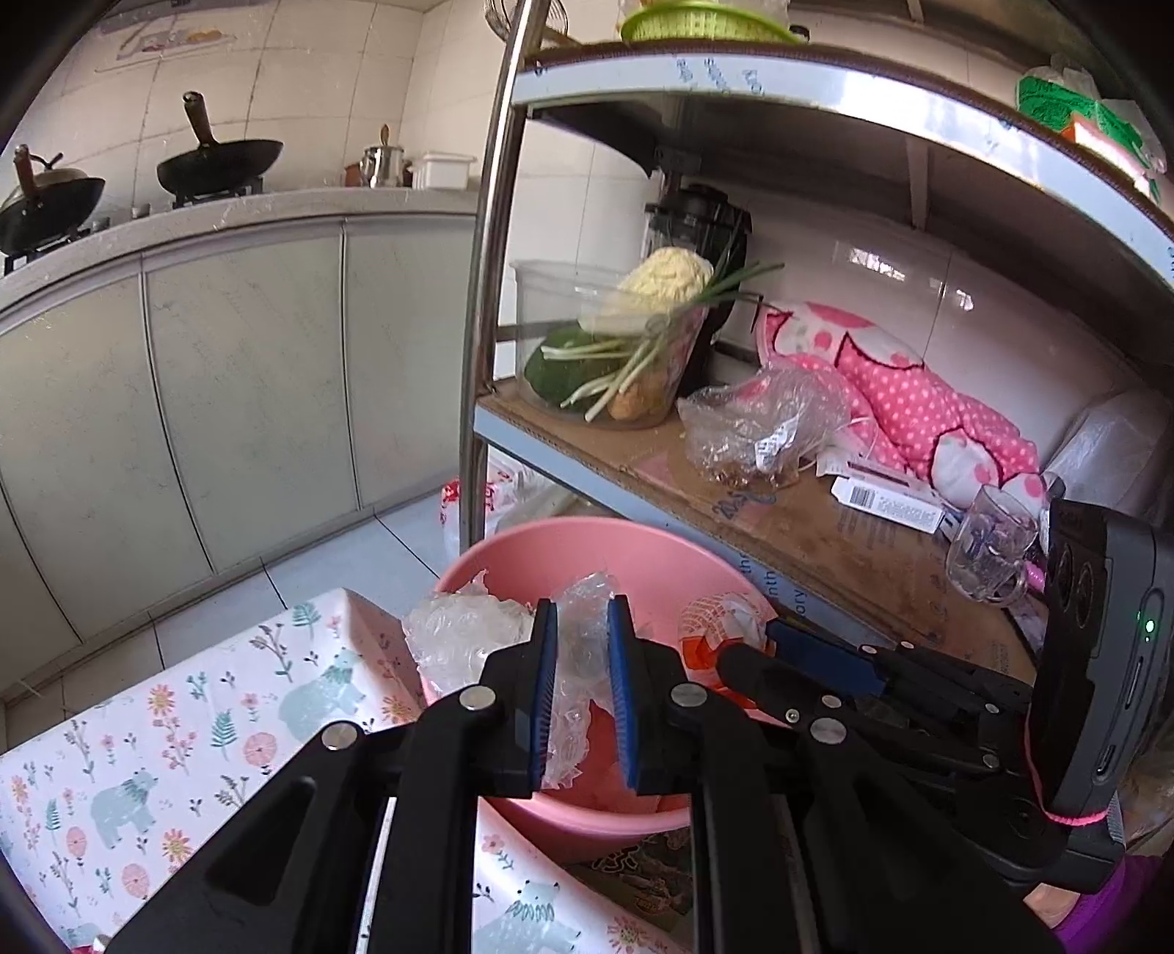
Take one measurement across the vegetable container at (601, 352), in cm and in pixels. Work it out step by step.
Real size ≈ 18.6 cm
Edge pixels: (517, 319), (681, 375)
Size in the image = √((681 - 517)² + (375 - 319)²) = 173 px
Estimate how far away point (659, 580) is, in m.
0.346
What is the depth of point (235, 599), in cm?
75.5
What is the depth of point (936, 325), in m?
0.460
